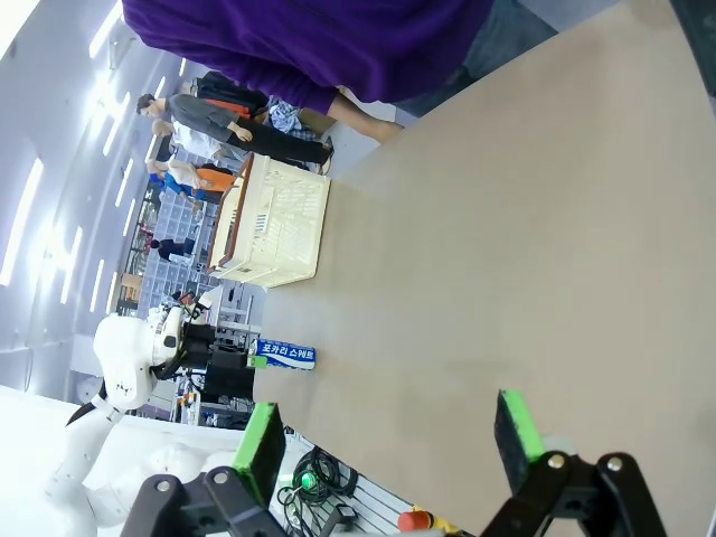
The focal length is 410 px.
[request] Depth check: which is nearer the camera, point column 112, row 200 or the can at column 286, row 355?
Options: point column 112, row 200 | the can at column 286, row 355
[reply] the can at column 286, row 355
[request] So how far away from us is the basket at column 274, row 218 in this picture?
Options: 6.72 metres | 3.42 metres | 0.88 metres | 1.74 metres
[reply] 0.88 metres
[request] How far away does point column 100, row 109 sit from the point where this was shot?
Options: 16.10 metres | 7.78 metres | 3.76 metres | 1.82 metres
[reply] 3.76 metres
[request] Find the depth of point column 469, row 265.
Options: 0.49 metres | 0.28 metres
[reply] 0.49 metres
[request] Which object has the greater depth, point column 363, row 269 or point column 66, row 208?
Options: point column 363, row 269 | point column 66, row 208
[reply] point column 66, row 208
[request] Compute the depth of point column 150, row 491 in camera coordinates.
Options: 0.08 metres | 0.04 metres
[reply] 0.08 metres
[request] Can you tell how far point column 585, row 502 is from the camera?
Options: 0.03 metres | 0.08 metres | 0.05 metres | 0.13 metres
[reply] 0.08 metres
